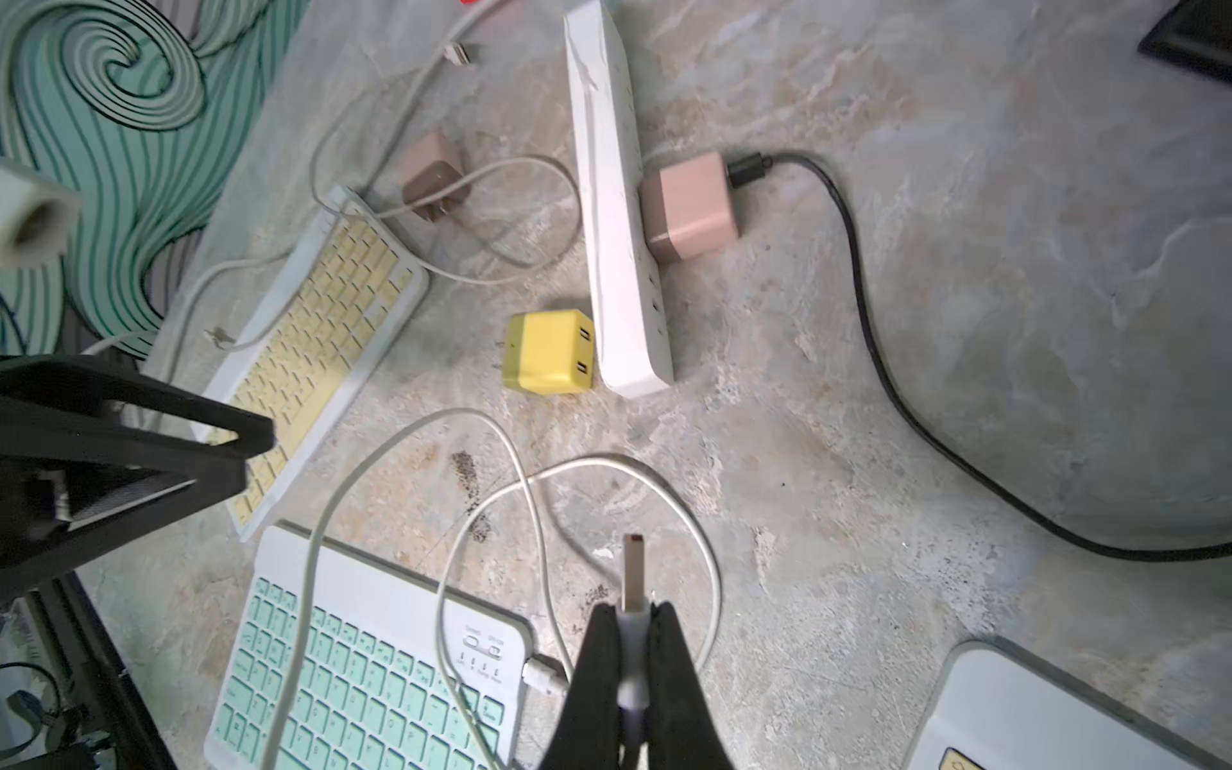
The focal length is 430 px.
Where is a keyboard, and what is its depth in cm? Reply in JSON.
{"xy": [374, 715], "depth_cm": 26.2}
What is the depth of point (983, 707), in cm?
16.1
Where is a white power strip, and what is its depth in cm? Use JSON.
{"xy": [631, 322], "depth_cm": 20.5}
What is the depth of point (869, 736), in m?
0.172
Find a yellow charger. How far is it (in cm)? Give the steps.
Position in the image: (549, 341)
Edges: (548, 311), (548, 394)
Size in the image = 394 - 311 = 83 px
True size ≈ 4.4 cm
Distance from the camera = focal length * true size / size in the image = 430 * 4.4 / 83 = 22.8 cm
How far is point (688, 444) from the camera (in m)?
0.226
